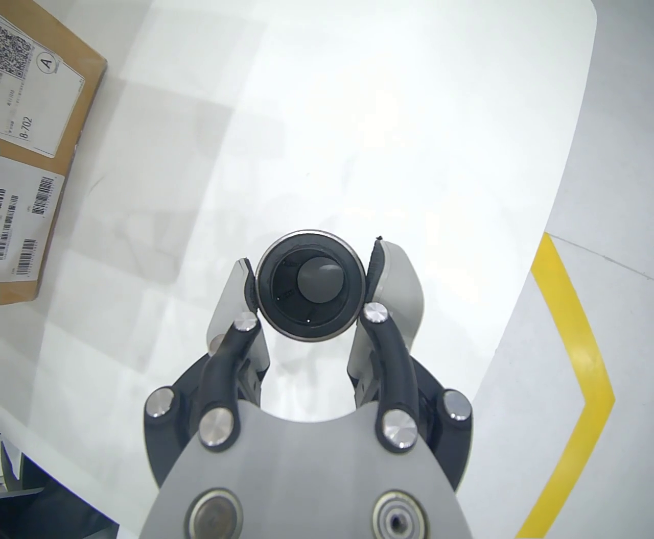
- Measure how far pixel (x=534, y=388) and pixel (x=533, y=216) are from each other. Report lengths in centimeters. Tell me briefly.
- Around 83.8 cm.
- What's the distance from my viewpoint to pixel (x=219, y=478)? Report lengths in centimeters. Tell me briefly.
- Depth: 5.0 cm.
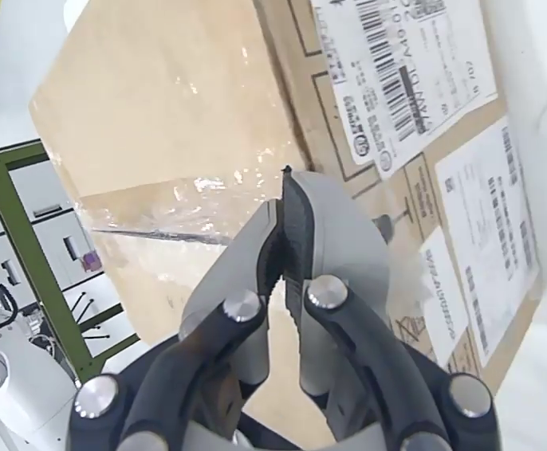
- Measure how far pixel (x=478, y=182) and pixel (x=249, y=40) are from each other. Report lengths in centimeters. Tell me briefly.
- Around 13.1 cm.
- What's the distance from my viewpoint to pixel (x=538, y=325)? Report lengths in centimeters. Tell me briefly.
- Depth: 24.6 cm.
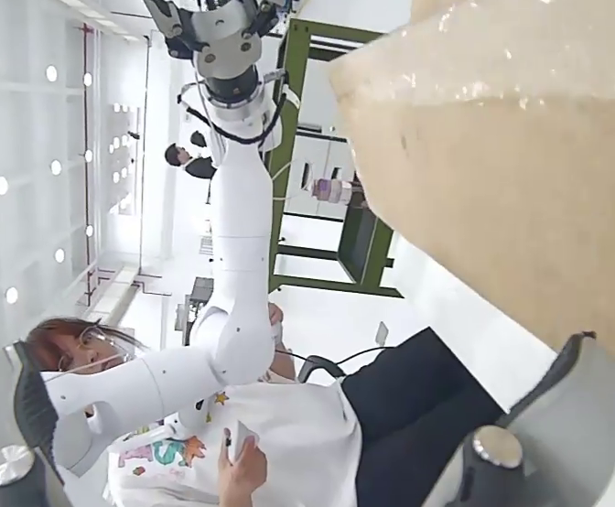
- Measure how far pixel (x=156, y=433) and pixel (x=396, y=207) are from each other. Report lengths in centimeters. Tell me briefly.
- Around 65.3 cm.
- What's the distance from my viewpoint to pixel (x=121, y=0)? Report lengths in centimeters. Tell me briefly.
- Depth: 622.7 cm.
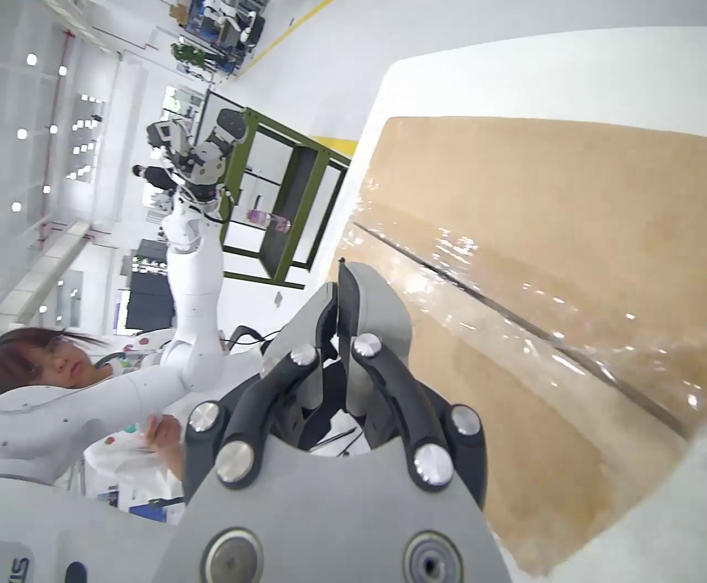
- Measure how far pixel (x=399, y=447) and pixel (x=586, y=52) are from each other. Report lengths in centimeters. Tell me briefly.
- Around 44.6 cm.
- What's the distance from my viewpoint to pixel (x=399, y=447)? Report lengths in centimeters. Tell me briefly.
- Depth: 5.9 cm.
